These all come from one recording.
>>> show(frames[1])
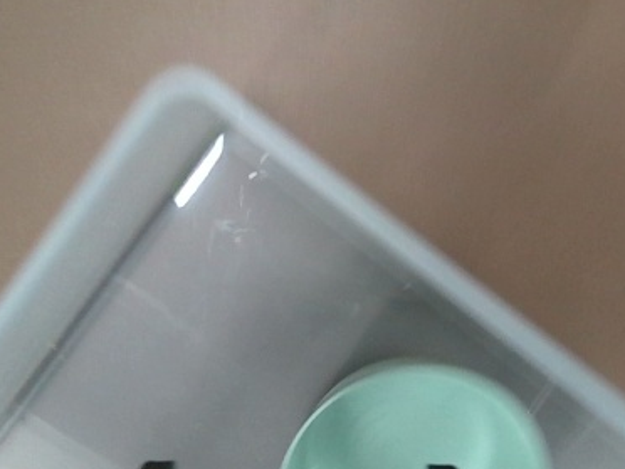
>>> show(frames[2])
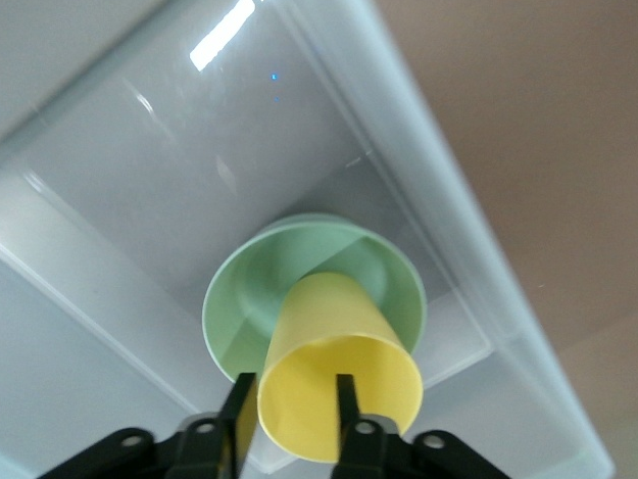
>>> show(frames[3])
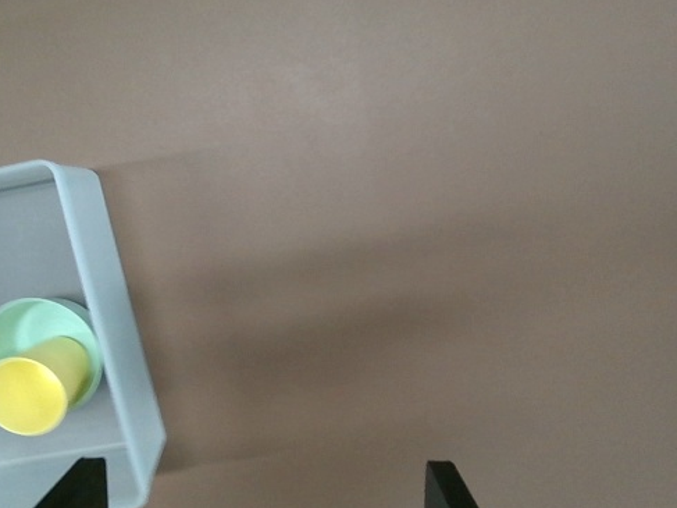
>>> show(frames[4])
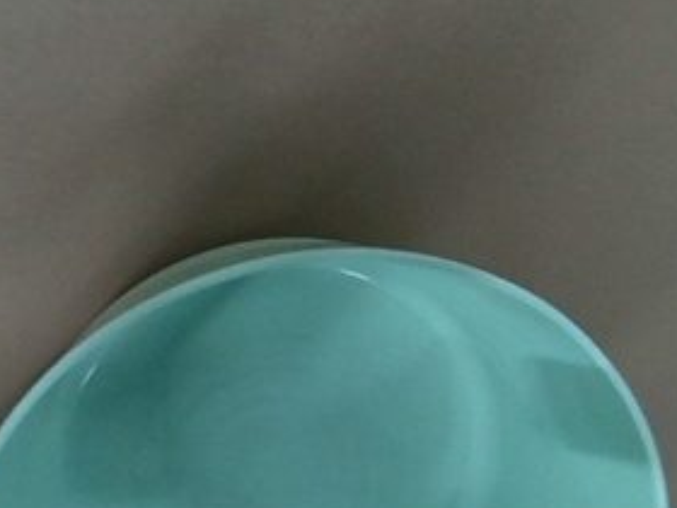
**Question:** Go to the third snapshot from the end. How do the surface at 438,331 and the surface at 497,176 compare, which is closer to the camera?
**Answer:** The surface at 497,176

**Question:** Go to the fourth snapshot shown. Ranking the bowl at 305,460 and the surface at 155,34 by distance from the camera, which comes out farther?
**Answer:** The bowl at 305,460

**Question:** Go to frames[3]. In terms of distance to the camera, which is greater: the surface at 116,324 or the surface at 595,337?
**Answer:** The surface at 595,337

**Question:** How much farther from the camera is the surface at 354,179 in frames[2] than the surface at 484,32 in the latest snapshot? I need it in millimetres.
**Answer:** 53 millimeters

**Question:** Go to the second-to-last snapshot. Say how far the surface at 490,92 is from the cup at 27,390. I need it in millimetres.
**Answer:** 503 millimeters

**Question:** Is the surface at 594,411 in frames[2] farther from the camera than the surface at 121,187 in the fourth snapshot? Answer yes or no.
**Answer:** Yes

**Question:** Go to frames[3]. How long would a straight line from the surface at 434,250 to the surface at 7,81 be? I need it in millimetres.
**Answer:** 450 millimeters

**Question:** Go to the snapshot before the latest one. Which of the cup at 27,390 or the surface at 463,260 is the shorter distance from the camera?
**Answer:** The cup at 27,390

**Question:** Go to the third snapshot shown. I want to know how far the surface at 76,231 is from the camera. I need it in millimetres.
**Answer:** 424 millimeters

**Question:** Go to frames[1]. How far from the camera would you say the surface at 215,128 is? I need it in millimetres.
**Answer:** 309 millimeters

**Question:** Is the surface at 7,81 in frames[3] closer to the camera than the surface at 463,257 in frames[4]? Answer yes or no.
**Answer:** No

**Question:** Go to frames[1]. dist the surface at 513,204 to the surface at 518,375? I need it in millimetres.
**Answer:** 89 millimeters

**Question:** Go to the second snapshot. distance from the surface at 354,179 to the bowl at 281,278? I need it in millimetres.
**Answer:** 79 millimeters

